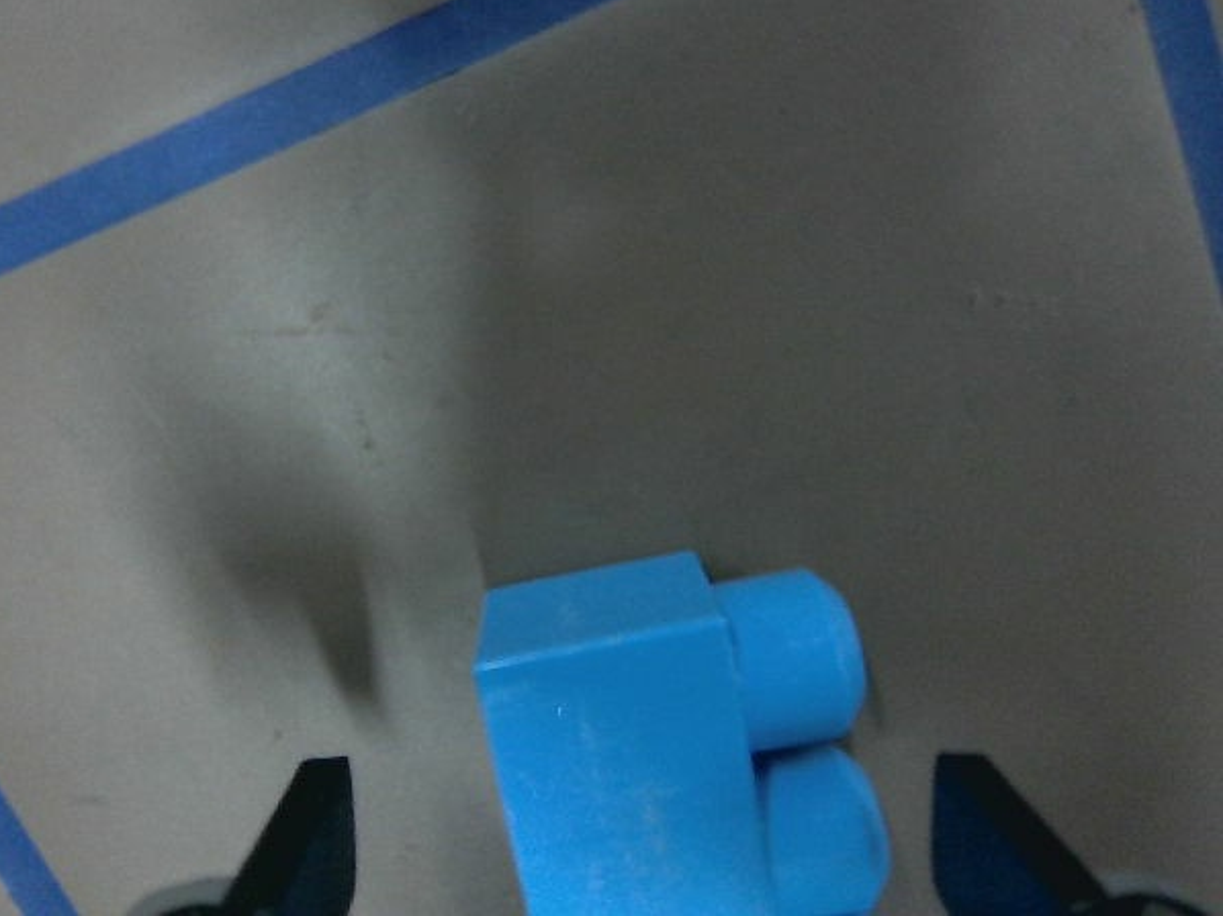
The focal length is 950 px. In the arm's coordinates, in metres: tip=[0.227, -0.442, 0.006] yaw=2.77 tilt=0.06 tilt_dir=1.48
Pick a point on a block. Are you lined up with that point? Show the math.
Block: at (651, 730)
Spot straight below the gripper: (647, 769)
Offset right in the picture ≈ -0.001 m
Offset up in the picture ≈ 0.016 m
Picture right, in the arm's axes = (cos(yaw), sin(yaw)) = (cos(2.77), sin(2.77)) = (-0.932, 0.363)
Picture up, in the arm's axes = (-sin(yaw), cos(yaw)) = (-0.363, -0.932)
Move = offset right * picture right + offset up * picture up = -0.001 * (-0.932, 0.363) + 0.016 * (-0.363, -0.932) = (-0.005, -0.015) m
New position = tip + move = (0.227, -0.442) + (-0.005, -0.015) = (0.222, -0.457) m
Length of the move = sqrt((-0.005)^2 + (-0.015)^2) = 0.016 m
Lined up (within 0.02 m)? 0.016 < 0.02, so yes
